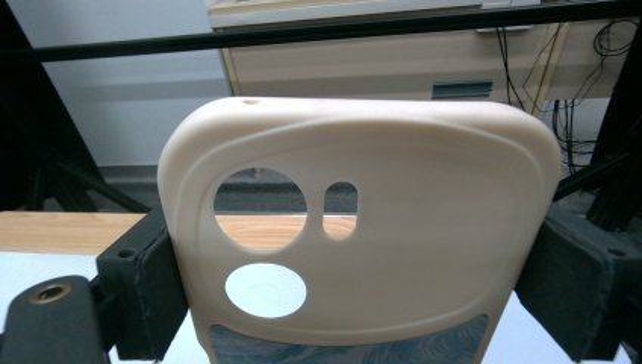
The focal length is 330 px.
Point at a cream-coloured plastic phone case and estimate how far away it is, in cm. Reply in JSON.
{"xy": [448, 164], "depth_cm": 6.4}
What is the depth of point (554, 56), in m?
1.132
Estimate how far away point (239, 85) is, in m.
1.372
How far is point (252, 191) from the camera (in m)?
1.545
